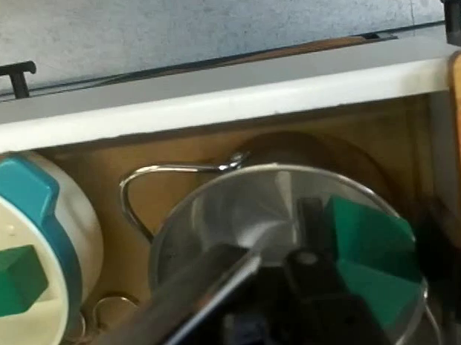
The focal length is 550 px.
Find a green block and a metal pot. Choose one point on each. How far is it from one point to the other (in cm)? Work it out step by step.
Green block: pixel (6, 281), depth ≈ 30.9 cm
Metal pot: pixel (286, 166), depth ≈ 23.4 cm
Offset across the image ≈ 17.1 cm
Depth offset = 30.9 − 23.4 = 7.5 cm
Straight-line distance = √(offset across the image² + depth offset²) = √(17.1² + 7.5²) = 18.7 cm
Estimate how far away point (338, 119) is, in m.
0.285
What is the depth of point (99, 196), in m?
0.320
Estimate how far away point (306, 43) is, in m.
0.756
